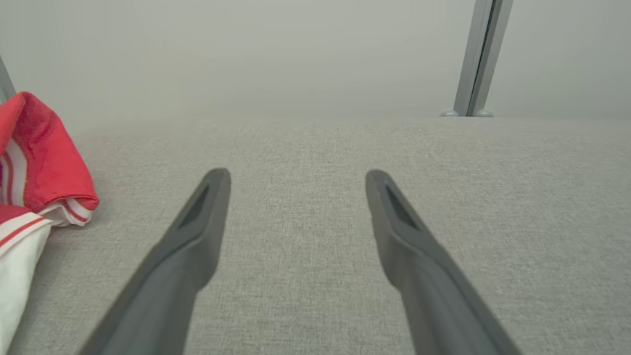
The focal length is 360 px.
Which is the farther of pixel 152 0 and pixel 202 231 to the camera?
pixel 152 0

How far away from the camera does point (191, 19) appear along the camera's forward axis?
65.4 centimetres

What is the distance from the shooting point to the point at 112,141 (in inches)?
15.74

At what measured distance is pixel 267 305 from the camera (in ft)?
0.698

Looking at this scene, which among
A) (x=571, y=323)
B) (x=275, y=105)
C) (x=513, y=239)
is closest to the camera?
(x=571, y=323)

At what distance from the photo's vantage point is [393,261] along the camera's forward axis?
0.266ft

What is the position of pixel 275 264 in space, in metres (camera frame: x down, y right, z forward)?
(0.057, -0.026, 0.237)

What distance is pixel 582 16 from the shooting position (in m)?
0.615

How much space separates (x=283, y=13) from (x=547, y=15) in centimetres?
47.7

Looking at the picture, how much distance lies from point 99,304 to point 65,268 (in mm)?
49

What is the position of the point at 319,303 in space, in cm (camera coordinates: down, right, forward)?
(7.4, 0.2, 21.4)

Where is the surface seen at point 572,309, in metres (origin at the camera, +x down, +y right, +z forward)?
(0.076, 0.147, 0.205)

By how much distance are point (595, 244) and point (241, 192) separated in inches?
10.35

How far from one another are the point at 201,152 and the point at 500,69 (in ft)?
1.981

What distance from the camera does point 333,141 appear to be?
37.4cm

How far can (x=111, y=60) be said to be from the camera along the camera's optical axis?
0.714m

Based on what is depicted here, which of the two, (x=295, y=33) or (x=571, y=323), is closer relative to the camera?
(x=571, y=323)

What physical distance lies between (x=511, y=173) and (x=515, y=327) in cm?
15.7

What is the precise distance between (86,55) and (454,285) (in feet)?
2.834

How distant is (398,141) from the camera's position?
0.368 metres

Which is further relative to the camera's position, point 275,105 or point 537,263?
point 275,105

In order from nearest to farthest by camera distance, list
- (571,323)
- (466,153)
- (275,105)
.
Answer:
(571,323)
(466,153)
(275,105)

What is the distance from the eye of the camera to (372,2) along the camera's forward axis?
616 mm
